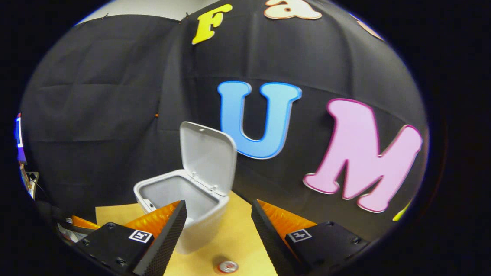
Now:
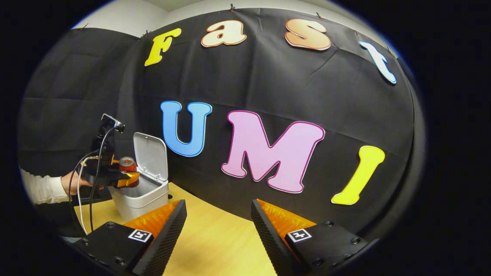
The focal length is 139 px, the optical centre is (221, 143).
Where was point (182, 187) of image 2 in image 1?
[237, 194]
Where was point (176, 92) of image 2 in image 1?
[241, 69]
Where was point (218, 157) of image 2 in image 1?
[301, 163]
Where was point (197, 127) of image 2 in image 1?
[276, 118]
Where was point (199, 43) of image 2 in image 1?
[263, 15]
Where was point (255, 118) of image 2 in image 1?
[368, 113]
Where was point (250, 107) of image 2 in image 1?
[359, 97]
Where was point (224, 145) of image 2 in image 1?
[316, 147]
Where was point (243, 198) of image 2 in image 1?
[318, 218]
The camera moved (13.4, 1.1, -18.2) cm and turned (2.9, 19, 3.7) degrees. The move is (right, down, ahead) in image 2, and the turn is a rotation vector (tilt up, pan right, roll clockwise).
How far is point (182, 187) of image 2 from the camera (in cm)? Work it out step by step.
Same point in image 1: (237, 194)
Lens distortion: too large to triangulate
Estimated depth ≈ 84.0 cm
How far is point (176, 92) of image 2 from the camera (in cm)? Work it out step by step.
Same point in image 1: (241, 69)
Lens distortion: too large to triangulate
Estimated depth ≈ 63.6 cm
